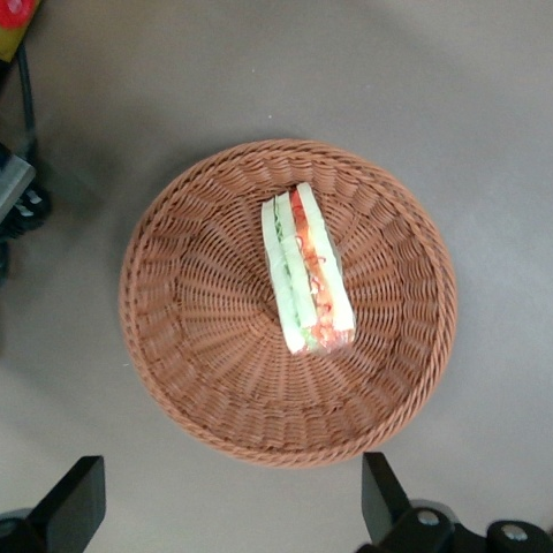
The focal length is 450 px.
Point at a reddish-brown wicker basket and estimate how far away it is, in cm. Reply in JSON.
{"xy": [212, 357], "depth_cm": 44.1}
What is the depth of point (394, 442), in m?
0.460
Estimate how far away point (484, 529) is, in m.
0.472
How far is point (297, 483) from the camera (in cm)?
47.8
